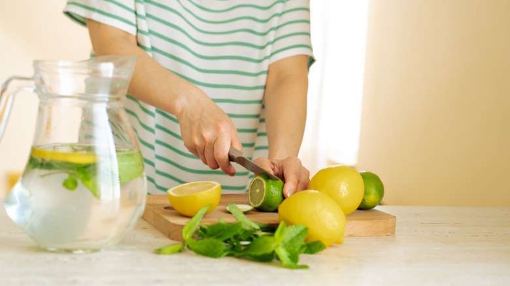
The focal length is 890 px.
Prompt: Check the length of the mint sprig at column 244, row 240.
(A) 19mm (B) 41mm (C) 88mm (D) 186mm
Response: D

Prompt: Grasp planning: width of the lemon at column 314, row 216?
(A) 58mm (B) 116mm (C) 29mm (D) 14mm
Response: A

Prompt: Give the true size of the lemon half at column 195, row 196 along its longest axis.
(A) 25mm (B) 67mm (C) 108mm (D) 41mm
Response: B

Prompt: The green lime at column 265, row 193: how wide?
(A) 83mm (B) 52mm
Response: B

